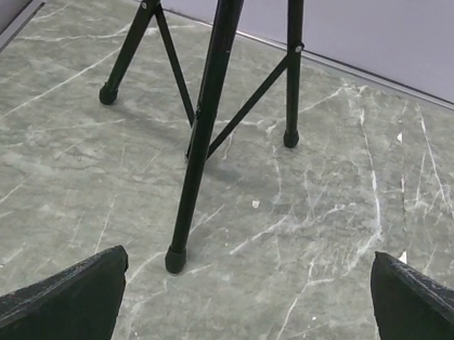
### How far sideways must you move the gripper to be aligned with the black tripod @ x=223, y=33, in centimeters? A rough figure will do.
Close to 2 centimeters to the left.

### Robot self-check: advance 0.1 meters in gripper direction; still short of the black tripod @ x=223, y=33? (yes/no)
Yes.

